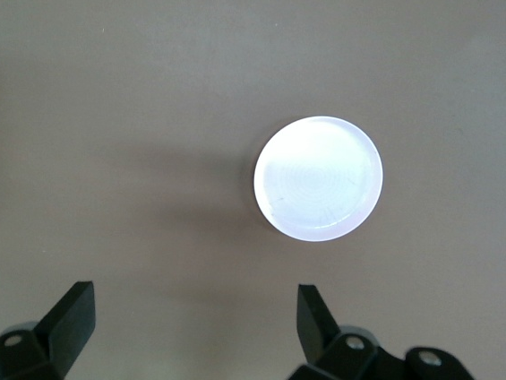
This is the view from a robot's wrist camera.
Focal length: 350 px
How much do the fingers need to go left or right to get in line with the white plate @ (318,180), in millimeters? 157 to the right
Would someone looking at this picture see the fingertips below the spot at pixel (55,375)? no
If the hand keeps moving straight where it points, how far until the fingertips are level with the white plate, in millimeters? 350
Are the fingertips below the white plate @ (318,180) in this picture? yes
